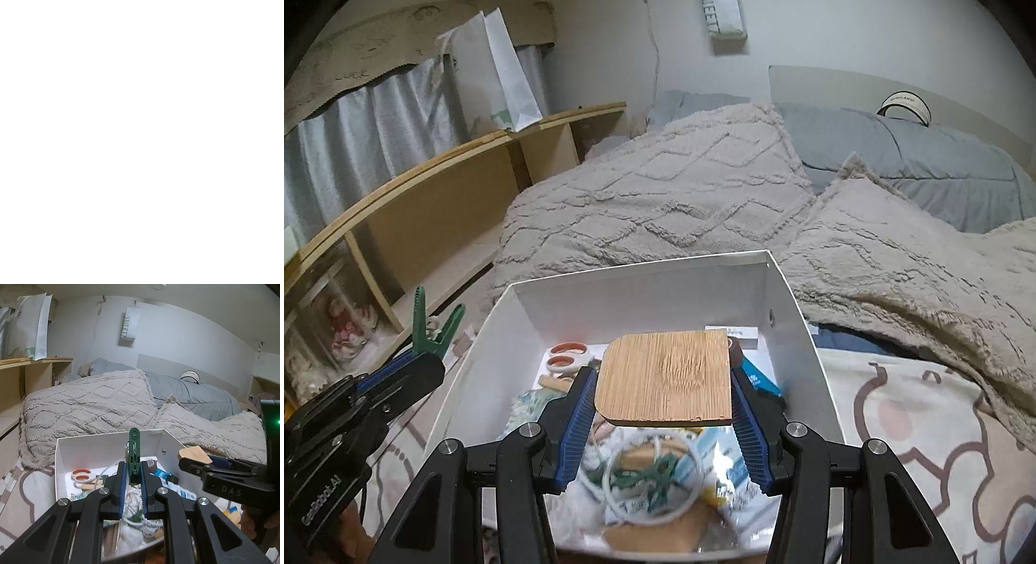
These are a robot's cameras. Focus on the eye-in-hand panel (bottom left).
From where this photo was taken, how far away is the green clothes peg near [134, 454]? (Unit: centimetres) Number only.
11.7
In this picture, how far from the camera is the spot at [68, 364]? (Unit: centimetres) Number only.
93.9
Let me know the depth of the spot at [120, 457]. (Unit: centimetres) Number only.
37.3
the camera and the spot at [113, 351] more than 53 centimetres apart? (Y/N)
Y
